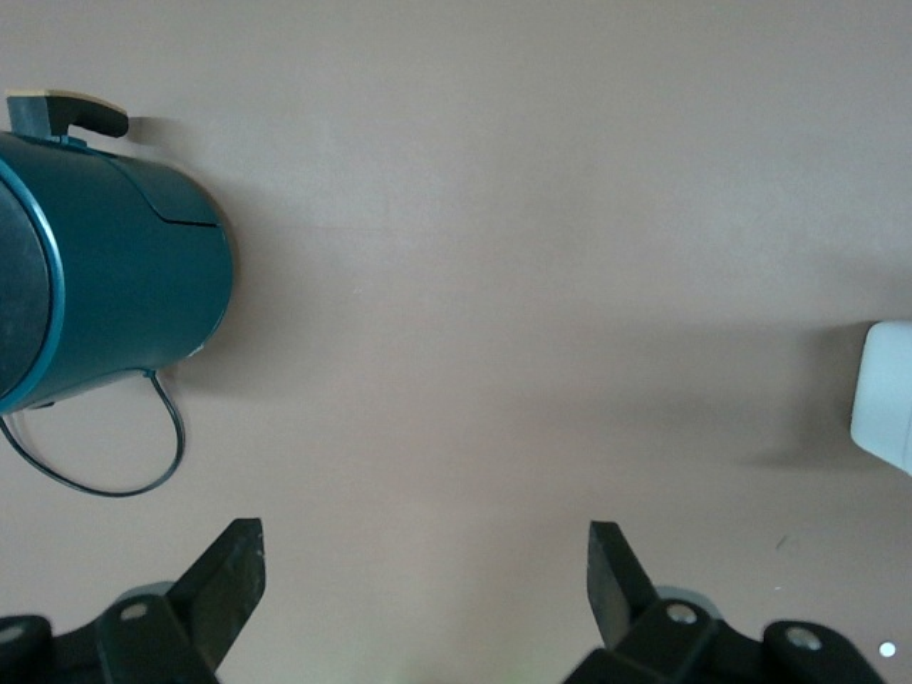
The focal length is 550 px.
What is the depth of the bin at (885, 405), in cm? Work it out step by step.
Real span ≈ 14.1 cm
Opposite edges: (881, 322), (881, 459)
Span in the image = 459 - 322 = 137 px
Depth = focal length · real span / span in the image = 550 · 14.1 / 137 = 56.6 cm
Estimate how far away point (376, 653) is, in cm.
69.0
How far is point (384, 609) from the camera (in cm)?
67.9
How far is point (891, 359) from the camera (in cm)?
54.3
